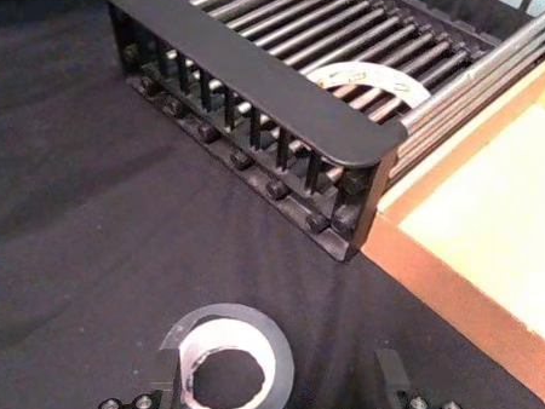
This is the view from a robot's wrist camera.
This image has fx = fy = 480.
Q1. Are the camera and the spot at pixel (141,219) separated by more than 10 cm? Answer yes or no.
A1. yes

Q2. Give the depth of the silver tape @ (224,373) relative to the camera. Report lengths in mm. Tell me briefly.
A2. The depth of the silver tape @ (224,373) is 221 mm.

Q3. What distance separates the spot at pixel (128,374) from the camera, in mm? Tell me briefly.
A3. The spot at pixel (128,374) appears at a camera distance of 219 mm.

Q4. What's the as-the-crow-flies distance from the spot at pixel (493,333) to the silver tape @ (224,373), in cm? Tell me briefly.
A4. The estimated distance from the silver tape @ (224,373) to the spot at pixel (493,333) is 13 cm.

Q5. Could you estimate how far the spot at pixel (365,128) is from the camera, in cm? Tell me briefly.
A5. The range from the camera to the spot at pixel (365,128) is 20 cm.

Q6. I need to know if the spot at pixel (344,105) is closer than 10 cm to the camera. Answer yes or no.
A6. no

